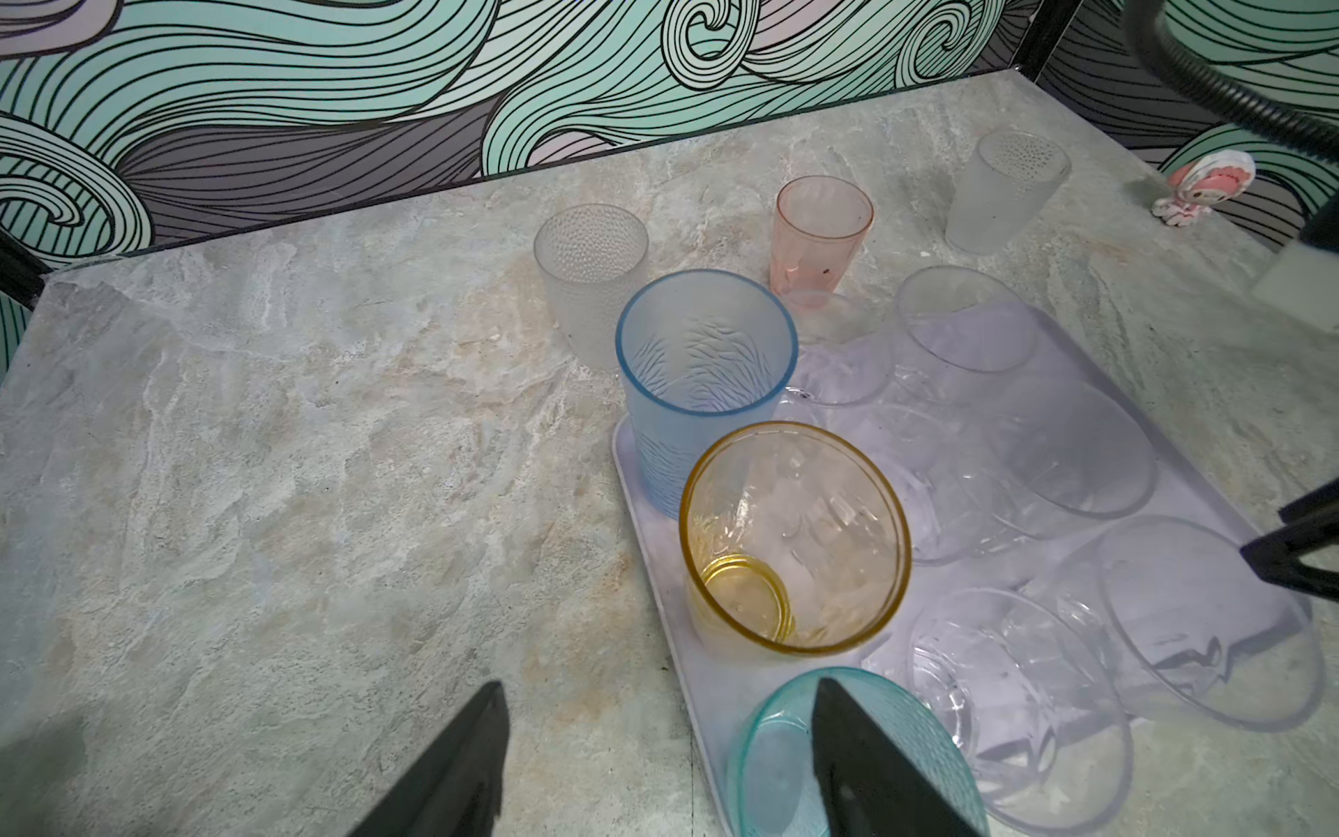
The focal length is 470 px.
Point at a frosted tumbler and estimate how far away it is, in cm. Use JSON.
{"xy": [1015, 172], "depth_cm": 39.7}
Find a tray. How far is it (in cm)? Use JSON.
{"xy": [727, 690], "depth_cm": 27.2}
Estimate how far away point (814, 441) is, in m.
0.19
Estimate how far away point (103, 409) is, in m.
0.37
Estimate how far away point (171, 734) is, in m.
0.27
